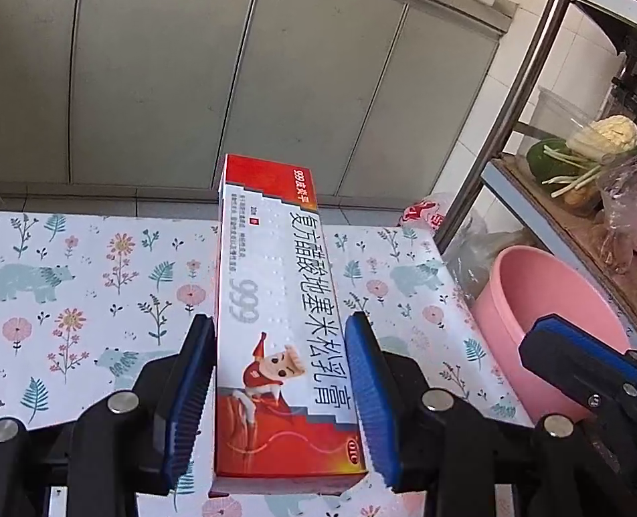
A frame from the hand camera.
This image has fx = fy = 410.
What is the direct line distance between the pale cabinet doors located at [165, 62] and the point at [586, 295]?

Looks like 36.7 in.

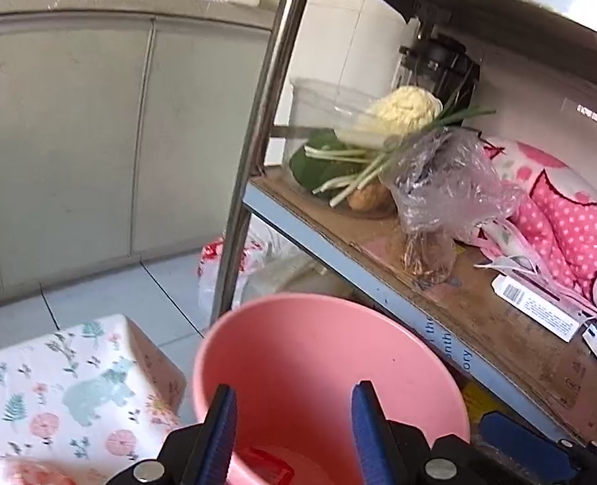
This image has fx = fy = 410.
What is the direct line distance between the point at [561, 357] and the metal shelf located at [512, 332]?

Looks like 3.0 in.

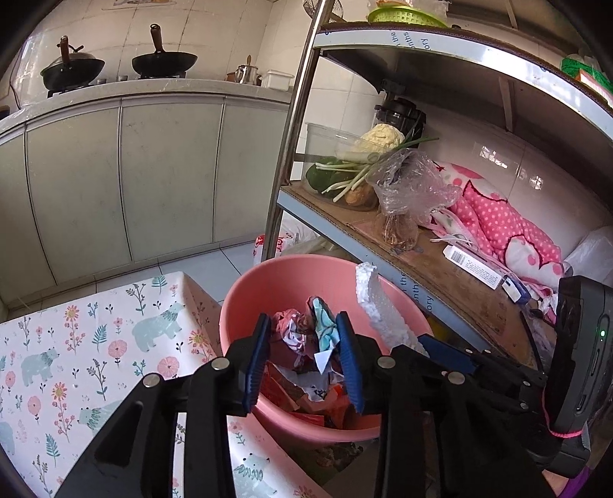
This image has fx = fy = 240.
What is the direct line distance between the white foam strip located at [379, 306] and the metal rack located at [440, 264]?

Looks like 9.9 in.

